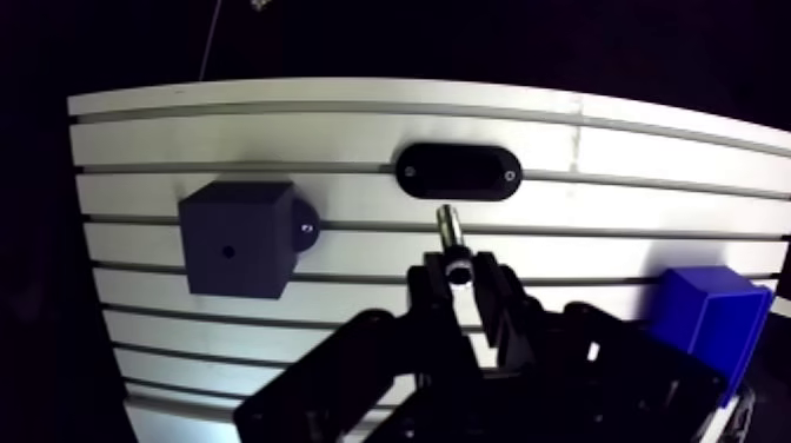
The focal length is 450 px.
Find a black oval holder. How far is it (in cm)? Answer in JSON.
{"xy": [459, 172], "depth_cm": 35.2}
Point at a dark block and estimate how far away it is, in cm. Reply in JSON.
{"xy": [236, 236], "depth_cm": 31.4}
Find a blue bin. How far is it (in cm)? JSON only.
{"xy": [712, 313], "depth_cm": 39.8}
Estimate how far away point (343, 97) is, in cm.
35.0
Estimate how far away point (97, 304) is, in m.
0.42
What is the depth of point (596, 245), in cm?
38.6
